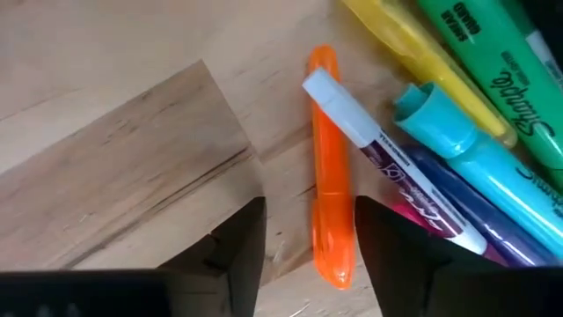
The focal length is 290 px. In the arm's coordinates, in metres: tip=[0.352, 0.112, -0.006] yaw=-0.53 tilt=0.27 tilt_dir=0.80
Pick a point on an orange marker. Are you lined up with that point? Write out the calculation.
Orange marker: at (333, 202)
Going straight down, the gripper lands at: (313, 206)
Error right in the picture ≈ 0.007 m
Error up in the picture ≈ 0.002 m
Picture right, in the arm's axes = (cos(yaw), sin(yaw)) = (cos(-0.53), sin(-0.53)) = (0.863, -0.506)
Picture up, in the arm's axes = (-sin(yaw), cos(yaw)) = (0.506, 0.863)
Move = error right × picture right + error up × picture up = 0.007 × (0.863, -0.506) + 0.002 × (0.506, 0.863) = (0.007, -0.002) m
New position = tip + move = (0.352, 0.112) + (0.007, -0.002) = (0.359, 0.110) m
Length of the move = √(0.007² + (-0.002)²) = 0.007 m
Lined up (within 0.02 m)? 0.007 < 0.02, so yes
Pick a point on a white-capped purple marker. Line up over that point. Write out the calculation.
White-capped purple marker: at (396, 167)
Going straight down, the gripper lands at: (313, 206)
Error right in the picture ≈ 0.026 m
Error up in the picture ≈ 0.017 m
Picture right, in the arm's axes = (cos(yaw), sin(yaw)) = (cos(-0.53), sin(-0.53)) = (0.863, -0.506)
Picture up, in the arm's axes = (-sin(yaw), cos(yaw)) = (0.506, 0.863)
Move = error right × picture right + error up × picture up = 0.026 × (0.863, -0.506) + 0.017 × (0.506, 0.863) = (0.031, 0.002) m
New position = tip + move = (0.352, 0.112) + (0.031, 0.002) = (0.383, 0.114) m
Length of the move = √(0.031² + 0.002²) = 0.031 m
Lined up before the move (within 0.02 m)? 0.031 ≥ 0.02, so no
